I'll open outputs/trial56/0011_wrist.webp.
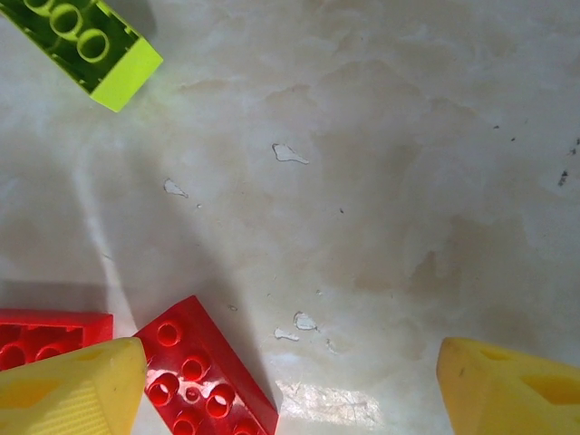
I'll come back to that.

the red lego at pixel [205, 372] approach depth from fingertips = 25 millimeters
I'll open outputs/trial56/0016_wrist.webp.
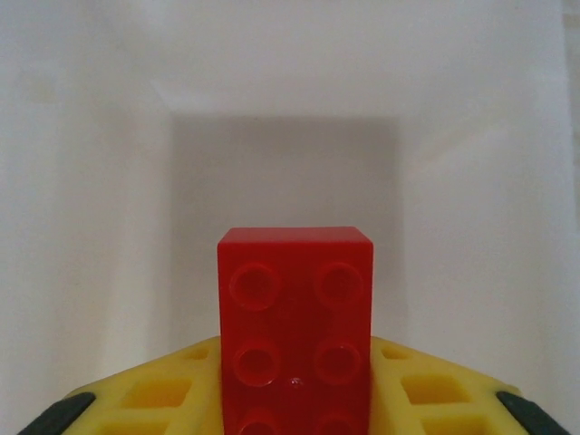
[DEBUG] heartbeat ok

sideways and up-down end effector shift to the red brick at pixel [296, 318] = 1 millimeter to the right, then 21 millimeters up
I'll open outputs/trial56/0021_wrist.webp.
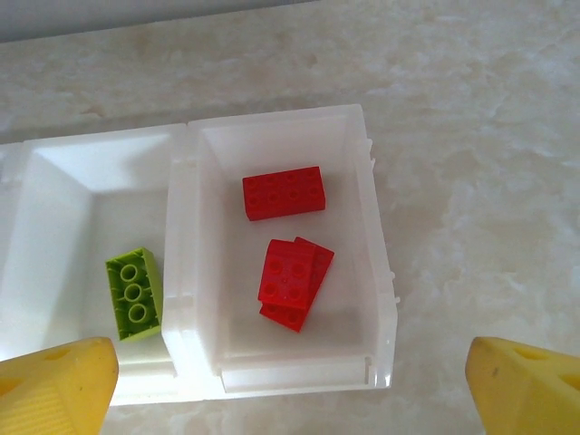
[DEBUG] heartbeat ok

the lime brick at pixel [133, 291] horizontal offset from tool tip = 119 millimeters to the left
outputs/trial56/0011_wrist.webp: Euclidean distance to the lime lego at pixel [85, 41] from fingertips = 144 millimeters
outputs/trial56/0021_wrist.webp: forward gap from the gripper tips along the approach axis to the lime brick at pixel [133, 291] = 151 millimeters
